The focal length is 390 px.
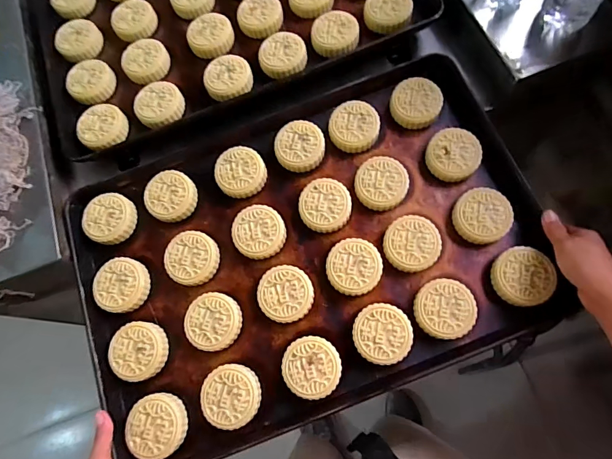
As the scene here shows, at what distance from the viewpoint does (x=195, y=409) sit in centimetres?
49.6

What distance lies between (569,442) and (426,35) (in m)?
1.234

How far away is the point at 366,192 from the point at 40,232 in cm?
44.4

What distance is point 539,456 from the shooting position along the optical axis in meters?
1.190

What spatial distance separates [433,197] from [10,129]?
616 mm

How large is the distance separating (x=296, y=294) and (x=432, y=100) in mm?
330

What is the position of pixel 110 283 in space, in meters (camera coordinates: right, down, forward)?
(-0.261, 0.072, 0.522)

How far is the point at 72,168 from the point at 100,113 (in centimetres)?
11.4

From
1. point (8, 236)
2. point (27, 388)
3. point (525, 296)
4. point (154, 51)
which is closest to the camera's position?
point (525, 296)

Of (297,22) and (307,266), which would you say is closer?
(307,266)

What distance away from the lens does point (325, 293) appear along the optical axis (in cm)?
51.6

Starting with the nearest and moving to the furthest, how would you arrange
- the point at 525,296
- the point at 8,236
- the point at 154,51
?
the point at 525,296
the point at 8,236
the point at 154,51

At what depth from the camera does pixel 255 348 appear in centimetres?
50.4

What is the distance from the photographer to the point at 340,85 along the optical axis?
0.580 metres

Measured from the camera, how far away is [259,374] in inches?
19.48

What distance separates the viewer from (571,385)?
1.166 m

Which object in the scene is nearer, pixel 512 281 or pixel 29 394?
pixel 512 281

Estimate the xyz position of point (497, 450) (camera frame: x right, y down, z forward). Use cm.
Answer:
(60.3, 69.4, 122.9)

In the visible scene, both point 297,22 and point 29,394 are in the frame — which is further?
point 29,394

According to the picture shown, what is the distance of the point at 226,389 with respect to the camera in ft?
1.538

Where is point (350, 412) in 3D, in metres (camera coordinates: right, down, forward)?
(0.138, 0.563, 1.201)

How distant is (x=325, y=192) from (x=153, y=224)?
248mm

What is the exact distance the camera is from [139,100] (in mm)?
583
